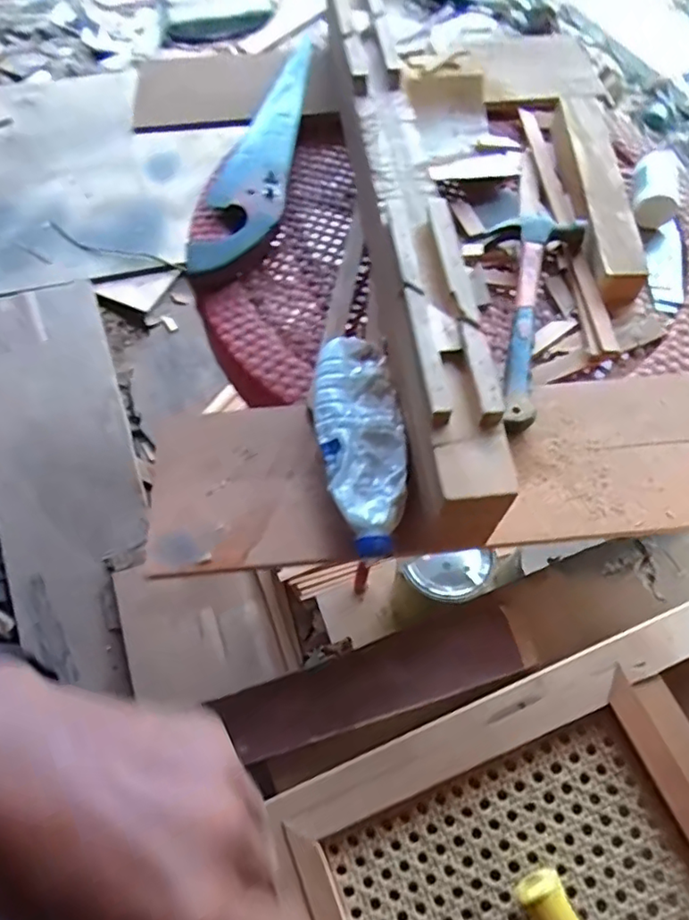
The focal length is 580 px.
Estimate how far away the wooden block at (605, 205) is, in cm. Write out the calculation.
Endpoints: (566, 97), (630, 303)
Actual size ≈ 24.4 cm
Size in pixels = √((630 − 566)² + (303 − 97)²) = 216 px
Depth = focal length × actual size / size in pixels = 580 × 24.4 / 216 = 65.5 cm
